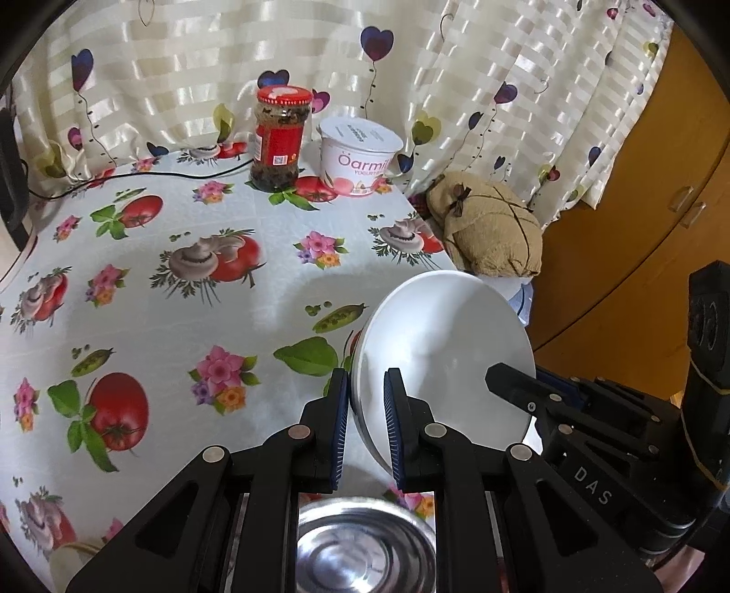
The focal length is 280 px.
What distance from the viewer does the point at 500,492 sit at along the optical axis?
60mm

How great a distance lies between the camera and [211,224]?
0.275m

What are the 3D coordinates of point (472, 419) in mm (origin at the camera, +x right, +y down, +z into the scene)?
(66, 69, 151)

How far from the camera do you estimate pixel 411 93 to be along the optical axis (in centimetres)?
31.7

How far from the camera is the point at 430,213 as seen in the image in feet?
1.991

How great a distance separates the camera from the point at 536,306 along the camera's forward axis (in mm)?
851

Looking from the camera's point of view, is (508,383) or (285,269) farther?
(285,269)

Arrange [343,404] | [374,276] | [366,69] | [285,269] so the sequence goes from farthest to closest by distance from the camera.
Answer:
[366,69] > [374,276] > [285,269] > [343,404]

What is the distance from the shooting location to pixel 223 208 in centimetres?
29.4

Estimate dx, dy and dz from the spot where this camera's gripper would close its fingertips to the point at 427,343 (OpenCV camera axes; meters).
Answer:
(0.039, -0.012, 0.033)

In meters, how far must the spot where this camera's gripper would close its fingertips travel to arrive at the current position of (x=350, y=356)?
0.106

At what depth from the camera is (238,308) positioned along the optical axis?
9.08 inches

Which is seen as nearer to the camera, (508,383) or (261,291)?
(508,383)

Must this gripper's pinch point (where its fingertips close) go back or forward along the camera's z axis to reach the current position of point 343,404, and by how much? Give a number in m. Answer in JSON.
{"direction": "back", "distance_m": 0.036}

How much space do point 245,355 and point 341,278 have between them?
12.2 cm

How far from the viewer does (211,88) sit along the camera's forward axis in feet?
0.883

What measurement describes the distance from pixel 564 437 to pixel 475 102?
0.534 metres

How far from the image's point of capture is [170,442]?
0.153 metres

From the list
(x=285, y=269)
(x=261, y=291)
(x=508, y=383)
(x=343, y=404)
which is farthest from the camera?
(x=285, y=269)

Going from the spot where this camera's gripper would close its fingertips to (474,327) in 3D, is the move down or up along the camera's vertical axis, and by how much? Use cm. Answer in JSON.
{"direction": "up", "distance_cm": 2.2}

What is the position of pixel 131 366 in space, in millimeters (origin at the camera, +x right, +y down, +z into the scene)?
(-192, 50, 171)

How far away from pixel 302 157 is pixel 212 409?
0.387m

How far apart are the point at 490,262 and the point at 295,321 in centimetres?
40.3

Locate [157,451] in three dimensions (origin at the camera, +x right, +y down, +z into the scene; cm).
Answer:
(-15.2, 10.8, 14.5)

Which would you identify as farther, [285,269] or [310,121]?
[310,121]

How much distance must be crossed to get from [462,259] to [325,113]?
1.273 ft

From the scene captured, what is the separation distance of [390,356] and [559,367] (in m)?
0.947
